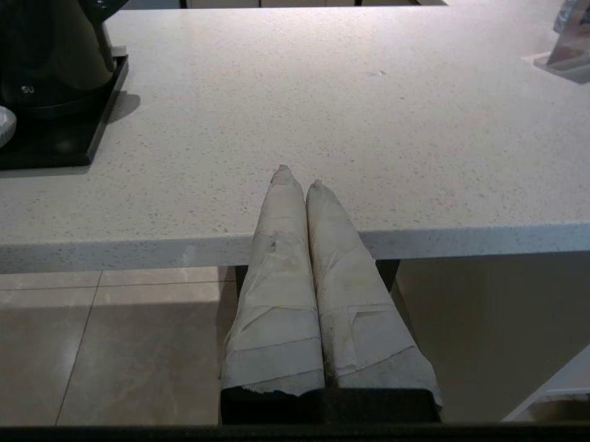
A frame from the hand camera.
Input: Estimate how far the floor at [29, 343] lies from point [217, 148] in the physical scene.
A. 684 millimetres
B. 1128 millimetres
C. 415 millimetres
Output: B
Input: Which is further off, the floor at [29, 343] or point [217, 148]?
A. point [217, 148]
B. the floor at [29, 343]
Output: B
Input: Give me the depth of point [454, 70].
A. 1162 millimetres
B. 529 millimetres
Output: B
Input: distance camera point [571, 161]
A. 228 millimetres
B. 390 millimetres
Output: B
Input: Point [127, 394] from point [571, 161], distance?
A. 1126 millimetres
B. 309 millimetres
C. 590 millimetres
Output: A
